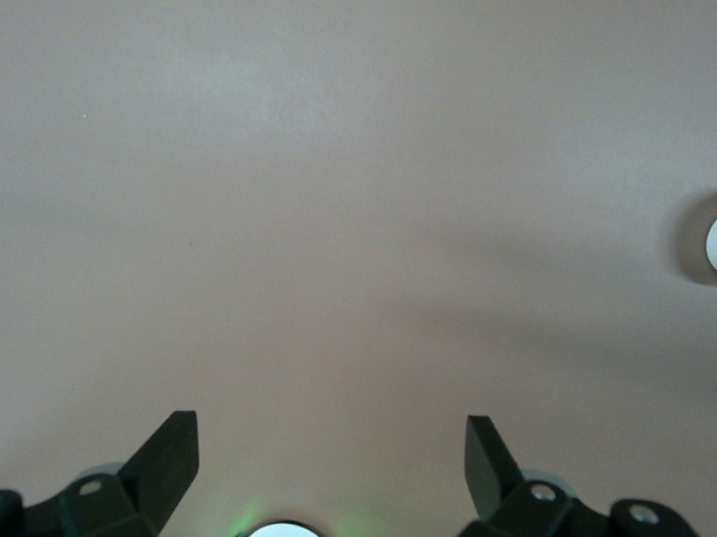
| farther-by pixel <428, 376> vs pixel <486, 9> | 103 mm. |
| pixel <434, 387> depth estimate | 624 mm. |
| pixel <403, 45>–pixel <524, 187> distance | 224 mm. |
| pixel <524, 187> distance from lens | 558 mm. |
